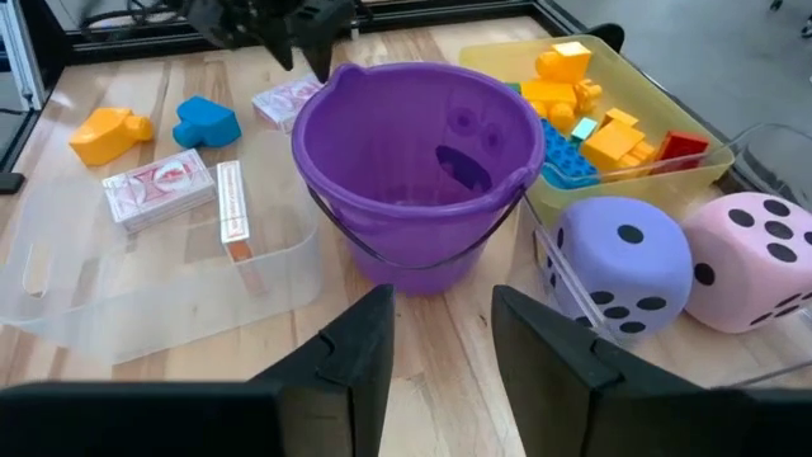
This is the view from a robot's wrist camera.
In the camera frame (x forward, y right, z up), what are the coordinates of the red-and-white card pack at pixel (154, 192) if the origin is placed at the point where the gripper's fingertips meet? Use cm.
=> 28.4, -25.2, 5.5
